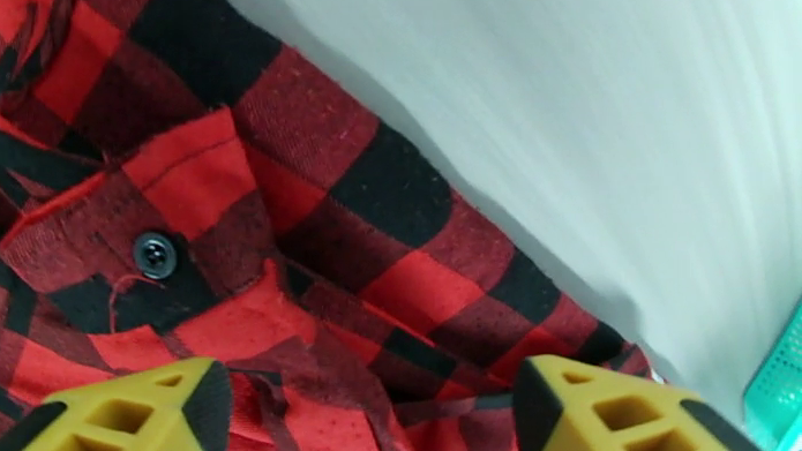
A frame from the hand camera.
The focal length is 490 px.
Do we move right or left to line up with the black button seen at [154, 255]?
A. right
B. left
B.
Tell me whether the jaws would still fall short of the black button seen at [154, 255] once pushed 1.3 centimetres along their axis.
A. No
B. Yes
B.
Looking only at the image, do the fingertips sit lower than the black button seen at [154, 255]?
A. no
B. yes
B.
